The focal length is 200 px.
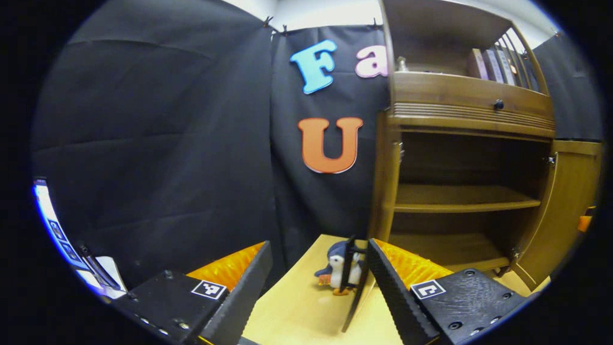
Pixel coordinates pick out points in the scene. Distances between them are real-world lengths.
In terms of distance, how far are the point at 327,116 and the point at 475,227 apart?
2.973 feet

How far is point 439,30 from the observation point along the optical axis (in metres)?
0.405

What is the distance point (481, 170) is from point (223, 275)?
875 mm

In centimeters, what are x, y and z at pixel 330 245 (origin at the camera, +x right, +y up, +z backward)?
(10.2, -37.2, -81.0)

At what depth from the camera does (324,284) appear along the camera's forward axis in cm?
54.0

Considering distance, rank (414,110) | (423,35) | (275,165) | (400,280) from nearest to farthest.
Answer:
(400,280) → (414,110) → (423,35) → (275,165)

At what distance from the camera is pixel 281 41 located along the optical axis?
0.832m

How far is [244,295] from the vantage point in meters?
0.079

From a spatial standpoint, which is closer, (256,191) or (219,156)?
(219,156)

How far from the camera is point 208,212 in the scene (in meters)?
0.666

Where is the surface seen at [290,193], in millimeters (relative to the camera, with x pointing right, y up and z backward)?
(-85, -125, -1025)

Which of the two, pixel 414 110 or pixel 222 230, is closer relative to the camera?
pixel 414 110

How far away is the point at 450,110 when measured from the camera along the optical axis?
12.06 inches

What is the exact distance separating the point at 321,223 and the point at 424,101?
2.659ft

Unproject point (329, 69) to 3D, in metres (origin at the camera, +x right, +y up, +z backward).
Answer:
(0.101, 0.558, -0.803)

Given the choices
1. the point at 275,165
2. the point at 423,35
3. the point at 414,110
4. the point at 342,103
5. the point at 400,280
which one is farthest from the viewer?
the point at 275,165

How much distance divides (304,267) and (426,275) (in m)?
0.662

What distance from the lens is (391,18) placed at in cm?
43.0

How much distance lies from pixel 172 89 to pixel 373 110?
2.696 ft

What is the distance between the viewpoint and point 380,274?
10.7cm

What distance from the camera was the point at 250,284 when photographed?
91 mm

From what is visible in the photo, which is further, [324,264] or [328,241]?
[328,241]

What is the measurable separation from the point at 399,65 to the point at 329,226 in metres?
0.907
